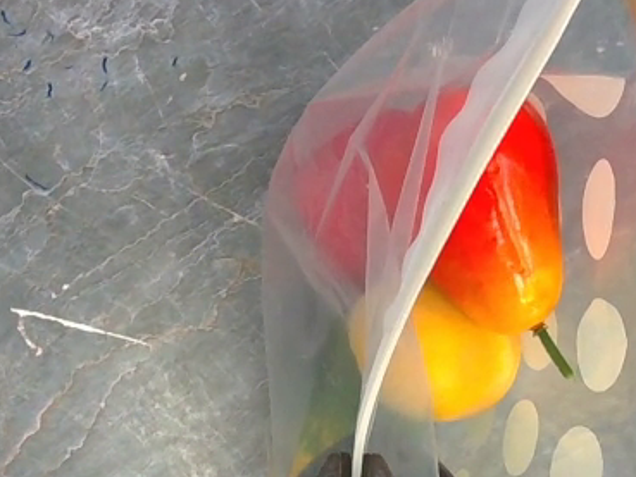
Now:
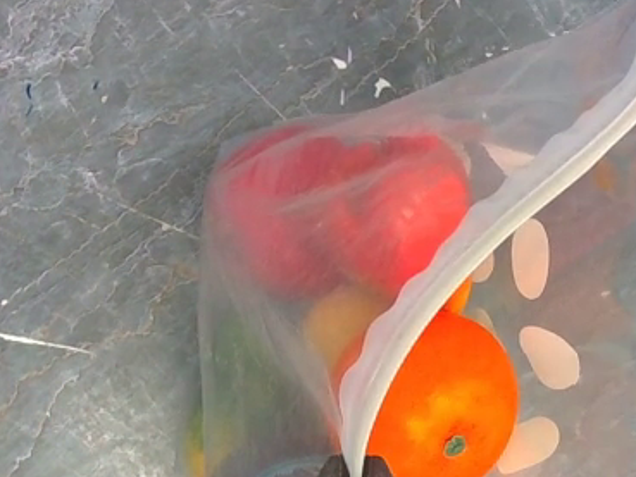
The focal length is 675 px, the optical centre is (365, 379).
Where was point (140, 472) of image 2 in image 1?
[192, 472]
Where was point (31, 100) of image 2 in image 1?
[107, 75]
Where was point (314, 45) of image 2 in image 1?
[411, 29]
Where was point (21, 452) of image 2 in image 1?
[73, 441]
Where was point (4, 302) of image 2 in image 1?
[65, 286]
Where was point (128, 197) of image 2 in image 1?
[200, 183]
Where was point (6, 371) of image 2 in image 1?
[63, 357]
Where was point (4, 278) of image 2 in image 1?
[67, 261]
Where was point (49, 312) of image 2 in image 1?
[110, 300]
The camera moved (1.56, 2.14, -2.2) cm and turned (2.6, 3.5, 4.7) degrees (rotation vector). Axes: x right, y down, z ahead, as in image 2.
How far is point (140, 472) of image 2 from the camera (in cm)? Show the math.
In image 1: (192, 472)
Lens distortion: small
Corrected for the turn = (192, 472) rotated by (-2.6, -3.5, -4.7) degrees = (156, 521)
Disparity in y = 521 - 472 = 49 px
Pixels from centre = 521 - 379 = 142 px
Depth = (focal length · move down - pixels from centre · move ahead) / disparity = (675 · 2.14 - 142 · (-2.2)) / 49 = (1444.5 - (-312.4)) / 49 = 1756.9 / 49 = 35.9 cm
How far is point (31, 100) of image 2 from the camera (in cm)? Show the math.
In image 1: (107, 75)
Lens distortion: small
Corrected for the turn = (107, 75) rotated by (-2.6, -3.5, -4.7) degrees = (41, 127)
Disparity in y = 127 - 100 = 27 px
Pixels from centre = 127 - 379 = -252 px
Depth = (focal length · move down - pixels from centre · move ahead) / disparity = (675 · 2.14 - (-252) · (-2.2)) / 27 = (1444.5 - 554.4) / 27 = 890.1 / 27 = 33.0 cm
